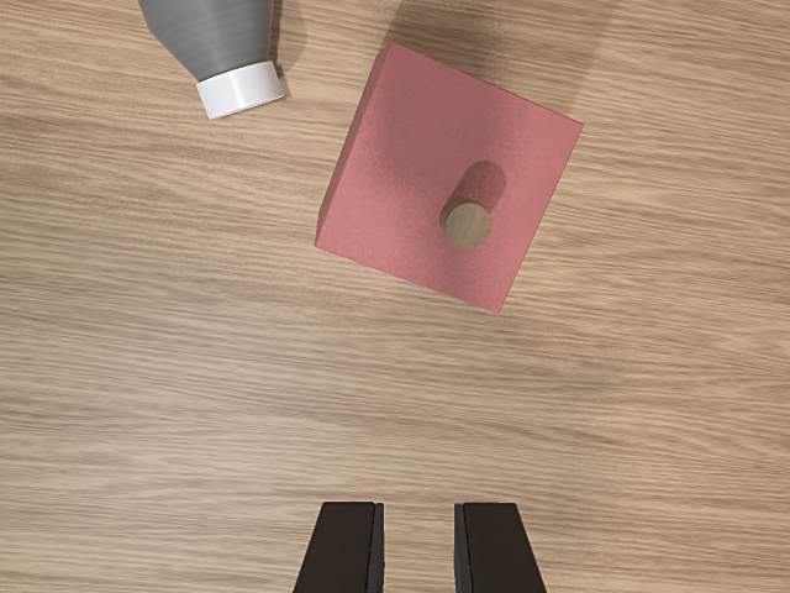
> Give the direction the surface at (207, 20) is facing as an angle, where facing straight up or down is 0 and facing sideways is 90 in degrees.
26 degrees
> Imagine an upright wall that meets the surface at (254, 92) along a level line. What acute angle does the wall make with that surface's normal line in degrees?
25 degrees
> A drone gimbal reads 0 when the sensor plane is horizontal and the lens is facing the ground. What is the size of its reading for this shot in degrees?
17 degrees
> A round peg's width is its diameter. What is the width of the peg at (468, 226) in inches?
0.6 inches
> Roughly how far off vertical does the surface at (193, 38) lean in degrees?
56 degrees
